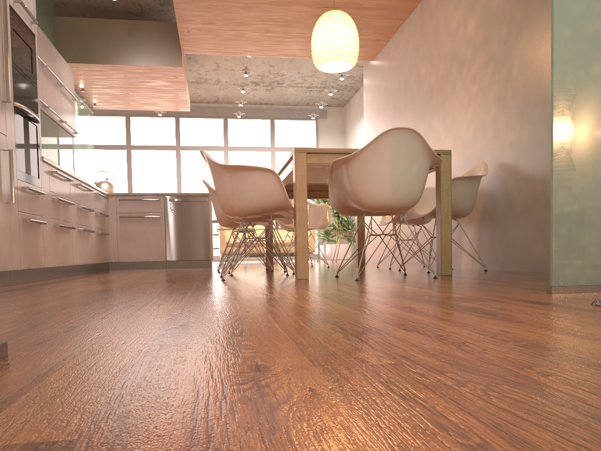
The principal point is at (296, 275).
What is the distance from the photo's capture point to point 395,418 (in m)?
0.53

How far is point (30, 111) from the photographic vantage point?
11.3ft

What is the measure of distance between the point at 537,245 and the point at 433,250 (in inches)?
50.3

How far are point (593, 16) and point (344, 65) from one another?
9.79ft

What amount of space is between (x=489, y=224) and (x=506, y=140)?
26.4 inches

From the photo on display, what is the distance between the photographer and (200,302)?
72.6 inches

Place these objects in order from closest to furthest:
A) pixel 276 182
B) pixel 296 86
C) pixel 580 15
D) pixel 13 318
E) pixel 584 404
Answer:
pixel 584 404
pixel 13 318
pixel 580 15
pixel 276 182
pixel 296 86

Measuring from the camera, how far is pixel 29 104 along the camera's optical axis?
3.51 m

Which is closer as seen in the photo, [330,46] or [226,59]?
[330,46]

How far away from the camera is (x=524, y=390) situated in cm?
63

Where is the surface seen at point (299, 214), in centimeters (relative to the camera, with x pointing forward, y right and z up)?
(321, 1, 38)

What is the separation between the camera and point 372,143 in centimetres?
294

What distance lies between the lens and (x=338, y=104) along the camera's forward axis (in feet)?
37.5

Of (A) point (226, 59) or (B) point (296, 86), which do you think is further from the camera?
(B) point (296, 86)

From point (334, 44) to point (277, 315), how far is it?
3510mm

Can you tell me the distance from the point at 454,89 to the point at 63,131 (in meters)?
4.08

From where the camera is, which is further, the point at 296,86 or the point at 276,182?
the point at 296,86

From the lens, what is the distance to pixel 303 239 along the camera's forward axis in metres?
3.22

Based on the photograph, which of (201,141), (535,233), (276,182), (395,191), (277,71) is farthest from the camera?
(201,141)

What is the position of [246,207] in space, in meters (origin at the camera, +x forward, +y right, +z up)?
(3.31, -0.32, 0.44)

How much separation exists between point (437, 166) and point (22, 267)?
2745mm

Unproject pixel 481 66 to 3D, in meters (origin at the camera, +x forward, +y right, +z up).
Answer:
(4.30, 1.53, 1.73)

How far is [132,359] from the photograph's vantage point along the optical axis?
856mm
